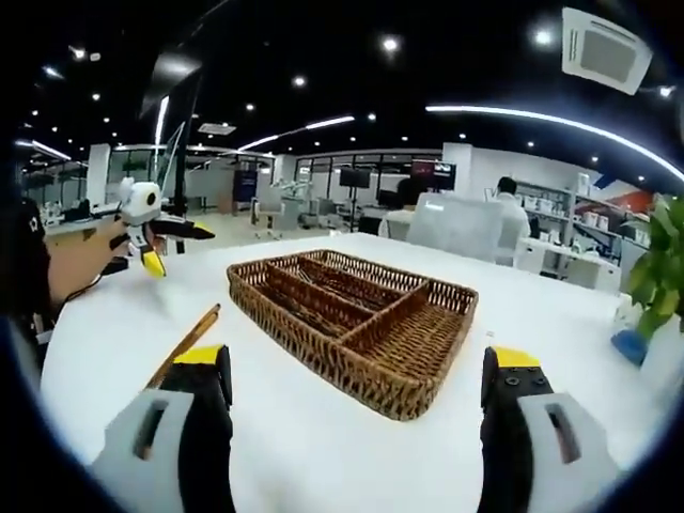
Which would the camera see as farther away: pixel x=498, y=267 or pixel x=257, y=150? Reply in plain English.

Between pixel x=257, y=150 and pixel x=498, y=267, the one that lies farther from the camera is pixel x=257, y=150.

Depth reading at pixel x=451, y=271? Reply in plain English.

Seen from the camera, pixel x=451, y=271 lies at a depth of 61.8 centimeters.

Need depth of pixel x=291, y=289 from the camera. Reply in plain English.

Pixel x=291, y=289 is at a depth of 35.5 centimeters.

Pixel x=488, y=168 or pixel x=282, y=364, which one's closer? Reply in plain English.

Between pixel x=282, y=364 and pixel x=488, y=168, the one that comes first in depth is pixel x=282, y=364.

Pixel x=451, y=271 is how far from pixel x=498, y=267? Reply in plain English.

A straight line from pixel x=498, y=267 to pixel x=451, y=271 would be 27.3 centimeters long.

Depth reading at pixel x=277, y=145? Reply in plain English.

The distance between the lens and pixel x=277, y=145 is 536.2 centimeters.

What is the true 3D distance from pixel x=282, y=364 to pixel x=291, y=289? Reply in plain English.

From pixel x=282, y=364 to pixel x=291, y=289 it is 15.5 centimeters.

